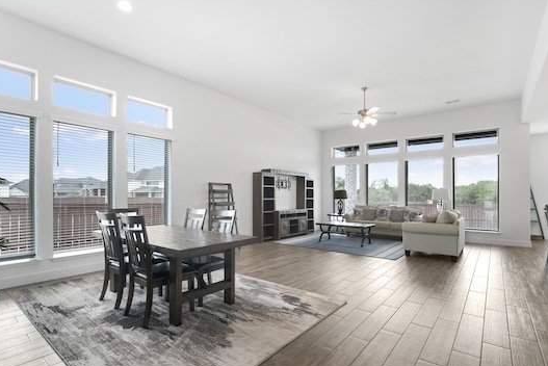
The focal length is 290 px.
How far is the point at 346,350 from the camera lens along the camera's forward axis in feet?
6.67

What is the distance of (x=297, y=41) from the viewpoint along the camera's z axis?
13.6ft

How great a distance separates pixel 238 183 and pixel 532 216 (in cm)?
792

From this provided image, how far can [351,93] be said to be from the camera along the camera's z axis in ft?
20.3

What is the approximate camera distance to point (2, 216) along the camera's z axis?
330 cm

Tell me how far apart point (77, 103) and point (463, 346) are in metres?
5.18

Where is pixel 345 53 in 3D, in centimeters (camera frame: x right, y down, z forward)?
(108, -196, 450)

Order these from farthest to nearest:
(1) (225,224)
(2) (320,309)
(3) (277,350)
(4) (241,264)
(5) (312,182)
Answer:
(5) (312,182), (4) (241,264), (1) (225,224), (2) (320,309), (3) (277,350)

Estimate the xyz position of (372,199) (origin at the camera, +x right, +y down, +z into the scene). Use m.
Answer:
(2.92, 0.49, 8.67)

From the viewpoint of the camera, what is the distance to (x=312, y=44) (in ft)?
13.9

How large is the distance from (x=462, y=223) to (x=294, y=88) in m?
4.12

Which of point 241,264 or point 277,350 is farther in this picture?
point 241,264

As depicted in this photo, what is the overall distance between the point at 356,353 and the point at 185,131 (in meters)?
4.60

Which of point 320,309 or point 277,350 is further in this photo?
point 320,309

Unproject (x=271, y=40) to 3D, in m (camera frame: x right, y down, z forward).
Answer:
(-0.04, -1.99, 4.10)

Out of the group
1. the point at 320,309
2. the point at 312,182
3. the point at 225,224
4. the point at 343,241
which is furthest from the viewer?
the point at 312,182

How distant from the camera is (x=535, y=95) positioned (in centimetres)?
483

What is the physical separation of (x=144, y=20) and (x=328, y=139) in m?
6.84

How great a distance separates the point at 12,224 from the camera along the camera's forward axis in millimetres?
3372

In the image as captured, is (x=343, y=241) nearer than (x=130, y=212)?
No

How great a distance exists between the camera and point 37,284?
3.38m

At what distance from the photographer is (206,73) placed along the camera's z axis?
5.15m

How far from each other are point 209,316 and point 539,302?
133 inches
